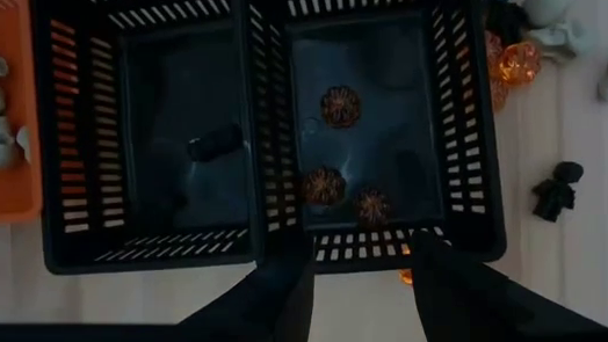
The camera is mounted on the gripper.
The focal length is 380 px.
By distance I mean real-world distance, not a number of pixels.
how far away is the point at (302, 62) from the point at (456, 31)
9.0 centimeters
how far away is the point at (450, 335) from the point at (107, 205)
21.4 centimeters
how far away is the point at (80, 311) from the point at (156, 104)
14.2 centimeters
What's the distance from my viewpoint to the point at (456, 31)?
18.7 centimeters
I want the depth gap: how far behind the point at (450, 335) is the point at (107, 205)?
15.4 centimeters
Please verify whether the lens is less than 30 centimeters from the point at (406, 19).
Yes
